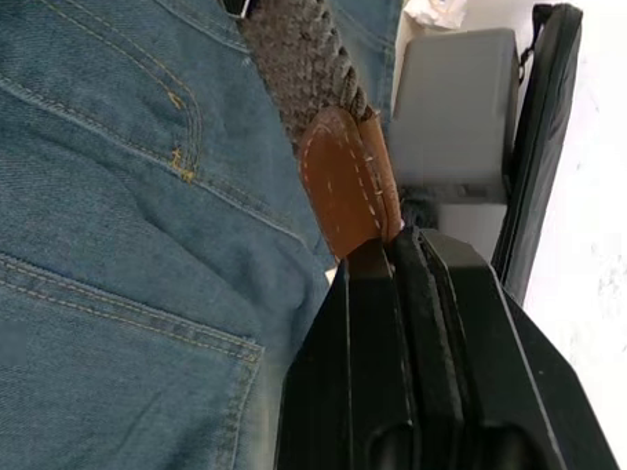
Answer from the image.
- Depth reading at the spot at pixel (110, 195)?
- Somewhere near 8.8 inches.
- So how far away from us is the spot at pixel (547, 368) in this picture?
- That's 2.4 inches.
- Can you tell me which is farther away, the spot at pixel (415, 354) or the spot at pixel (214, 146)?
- That's the spot at pixel (214, 146).
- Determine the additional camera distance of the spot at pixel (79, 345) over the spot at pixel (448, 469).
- It's 6.2 inches farther away.
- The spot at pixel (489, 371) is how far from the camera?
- Looks like 2.4 inches.
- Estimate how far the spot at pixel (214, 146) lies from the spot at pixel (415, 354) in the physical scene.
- Roughly 9.5 inches in a straight line.
